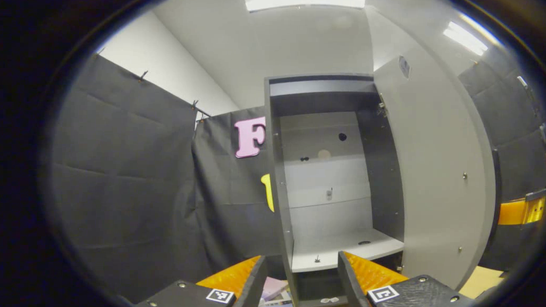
Relative to the camera, the point at (279, 88) sits at a depth of 15.0 cm.
Going straight from the point at (172, 82) to the point at (236, 193) covers 52.6 cm.
From the lens, the point at (236, 193) is about 28.7 cm away.
The range from the camera to the point at (236, 72) is 75.8 cm.
Between the point at (236, 72) and the point at (251, 118), the distance is 57.6 cm.
